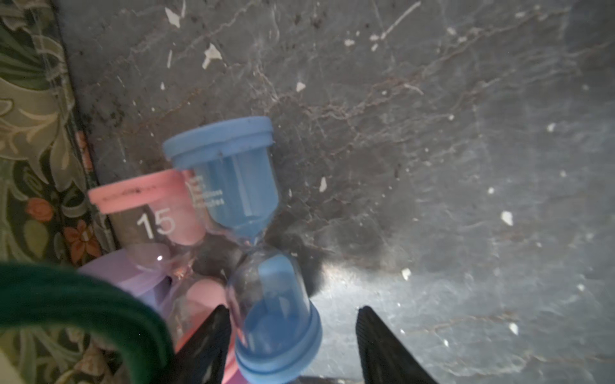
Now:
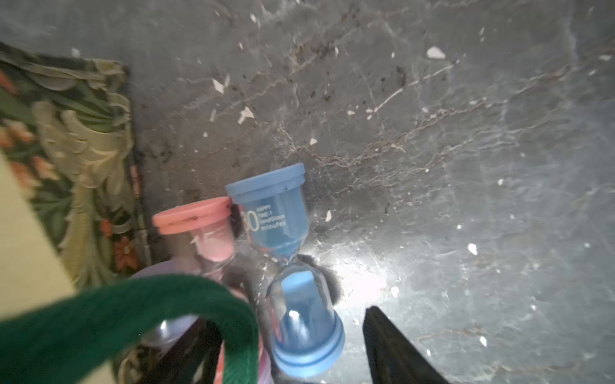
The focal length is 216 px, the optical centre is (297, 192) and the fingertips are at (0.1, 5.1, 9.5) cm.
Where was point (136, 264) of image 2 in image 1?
[99, 253]
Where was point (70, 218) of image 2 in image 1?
out of view
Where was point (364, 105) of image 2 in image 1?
[367, 30]
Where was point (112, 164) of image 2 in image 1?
[53, 132]
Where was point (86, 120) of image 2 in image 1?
[9, 74]
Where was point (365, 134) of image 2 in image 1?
[369, 72]
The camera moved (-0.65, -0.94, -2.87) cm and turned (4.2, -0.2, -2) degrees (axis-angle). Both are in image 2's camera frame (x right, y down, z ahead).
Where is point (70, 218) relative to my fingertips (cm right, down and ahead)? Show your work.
Match in image 1: out of view, so can't triangulate
Depth: about 12.1 cm
Right of the camera: about -12.7 cm
Down from the camera: about 1.3 cm
Offset = (right, down, depth) - fingertips = (-12.7, 1.3, 12.1) - (0.1, 5.1, 9.5) = (-12.8, -3.8, 2.6) cm
Between the fingers? no
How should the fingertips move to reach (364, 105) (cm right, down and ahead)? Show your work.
Match in image 1: (367, 30)
Lens distortion: small
With the camera's turn undone = (367, 30) rotated by (-4.2, 0.2, 2) degrees = (369, 56)
Shift in y = 56 - 105 = -49 px
Pixels from centre = 56 - 192 = -136 px
Depth = (focal length * move down - pixels from centre * move ahead) / shift = (216 * (-0.94) - (-136) * (-2.87)) / (-49) = (-203.04 - 390.32) / (-49) = -593.36 / (-49) = 12.1 cm
Right of the camera: about 3.8 cm
Down from the camera: about -4.5 cm
Offset = (right, down, depth) - fingertips = (3.8, -4.5, 12.1) - (0.1, 5.1, 9.5) = (3.7, -9.6, 2.6) cm
Between the fingers? no
